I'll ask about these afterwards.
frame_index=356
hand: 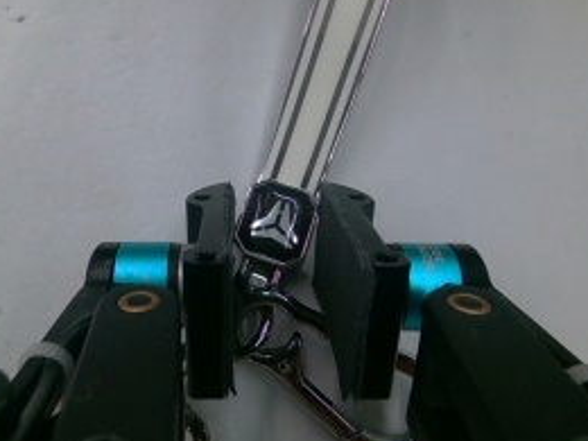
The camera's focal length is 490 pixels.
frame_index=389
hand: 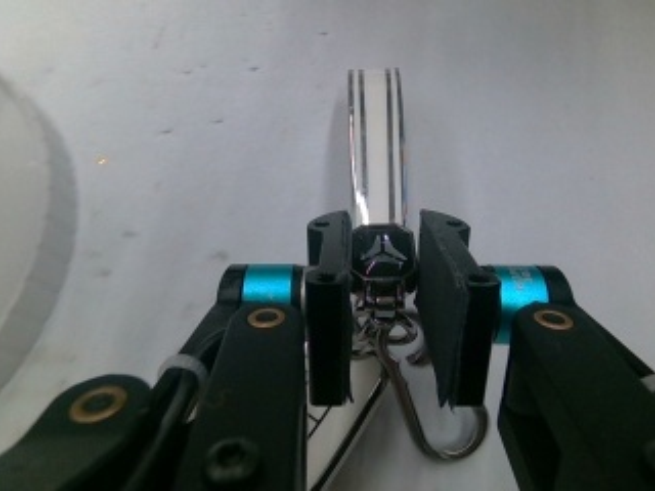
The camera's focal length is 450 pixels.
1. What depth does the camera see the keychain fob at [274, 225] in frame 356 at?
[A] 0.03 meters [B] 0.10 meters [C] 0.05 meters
B
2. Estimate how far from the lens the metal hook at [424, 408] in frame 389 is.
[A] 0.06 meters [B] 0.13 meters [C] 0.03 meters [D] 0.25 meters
B
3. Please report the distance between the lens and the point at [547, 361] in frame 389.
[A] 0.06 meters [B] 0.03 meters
A
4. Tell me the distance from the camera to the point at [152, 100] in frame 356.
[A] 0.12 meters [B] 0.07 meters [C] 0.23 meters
A
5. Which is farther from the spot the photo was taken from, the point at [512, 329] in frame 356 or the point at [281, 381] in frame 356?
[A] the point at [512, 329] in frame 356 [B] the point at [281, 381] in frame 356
B
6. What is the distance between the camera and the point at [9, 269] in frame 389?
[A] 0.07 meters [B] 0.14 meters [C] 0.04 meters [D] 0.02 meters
B
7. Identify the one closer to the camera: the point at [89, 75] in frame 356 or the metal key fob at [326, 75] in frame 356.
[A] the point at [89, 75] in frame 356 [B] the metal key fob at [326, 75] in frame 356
B
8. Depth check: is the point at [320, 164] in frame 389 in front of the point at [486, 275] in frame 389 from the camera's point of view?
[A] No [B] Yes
A
